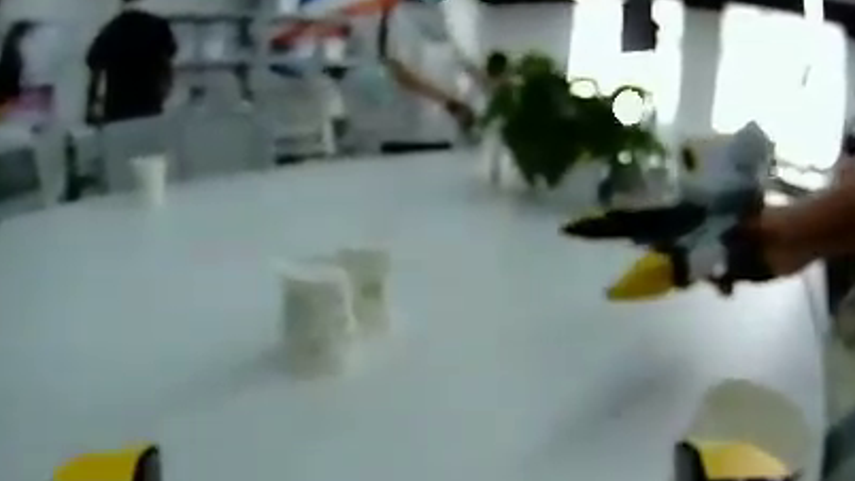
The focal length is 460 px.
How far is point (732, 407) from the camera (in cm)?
19.0
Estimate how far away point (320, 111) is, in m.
2.93
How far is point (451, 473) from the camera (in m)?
0.27
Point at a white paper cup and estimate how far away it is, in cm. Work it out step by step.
Pixel: (366, 267)
Opposite edges: (362, 247), (362, 330)
Span in pixels = 330 - 247 = 83 px
True span ≈ 7.7 cm
Distance from the camera = focal length · true span / span in pixels = 460 · 7.7 / 83 = 42.7 cm
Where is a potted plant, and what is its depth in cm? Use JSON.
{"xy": [560, 128], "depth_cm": 79.3}
